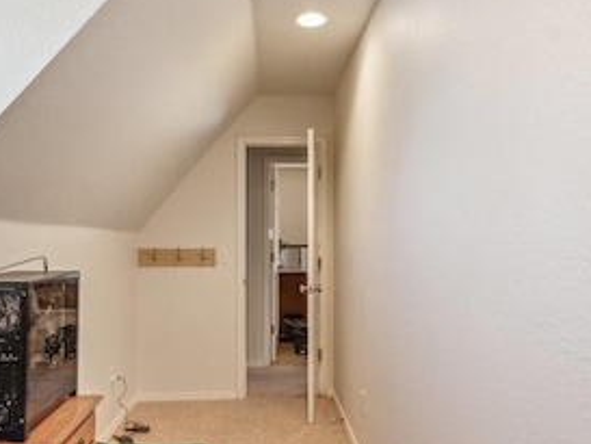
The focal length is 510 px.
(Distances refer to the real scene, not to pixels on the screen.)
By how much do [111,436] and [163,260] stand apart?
140 cm

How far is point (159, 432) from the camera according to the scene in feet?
11.4

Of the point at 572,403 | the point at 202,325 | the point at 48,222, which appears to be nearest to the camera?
the point at 572,403

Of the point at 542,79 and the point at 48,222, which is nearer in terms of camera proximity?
the point at 542,79

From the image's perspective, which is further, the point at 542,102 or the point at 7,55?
the point at 7,55

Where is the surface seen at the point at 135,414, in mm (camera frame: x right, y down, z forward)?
(-1204, 1462, 3825)

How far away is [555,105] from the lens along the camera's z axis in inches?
39.5

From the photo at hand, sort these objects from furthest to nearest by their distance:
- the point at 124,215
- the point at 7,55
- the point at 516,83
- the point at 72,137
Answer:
the point at 124,215 → the point at 72,137 → the point at 7,55 → the point at 516,83

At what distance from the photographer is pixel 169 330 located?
4.20 meters

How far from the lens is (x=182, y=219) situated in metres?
4.24

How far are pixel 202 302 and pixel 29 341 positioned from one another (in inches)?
103

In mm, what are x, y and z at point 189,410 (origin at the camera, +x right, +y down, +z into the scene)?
(-813, 1459, 3900)

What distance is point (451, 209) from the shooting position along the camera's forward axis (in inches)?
61.6

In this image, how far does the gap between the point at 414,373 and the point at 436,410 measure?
27 centimetres

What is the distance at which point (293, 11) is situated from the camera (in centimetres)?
283

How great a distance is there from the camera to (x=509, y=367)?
1155 millimetres

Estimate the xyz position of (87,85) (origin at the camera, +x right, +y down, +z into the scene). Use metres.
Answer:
(-0.79, -0.51, 1.98)

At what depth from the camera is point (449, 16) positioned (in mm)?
1620

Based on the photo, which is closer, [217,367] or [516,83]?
[516,83]

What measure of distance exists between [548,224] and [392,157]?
4.32ft

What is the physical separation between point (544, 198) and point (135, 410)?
368cm

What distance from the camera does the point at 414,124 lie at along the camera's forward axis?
6.47 feet

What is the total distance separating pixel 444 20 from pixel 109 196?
214 centimetres
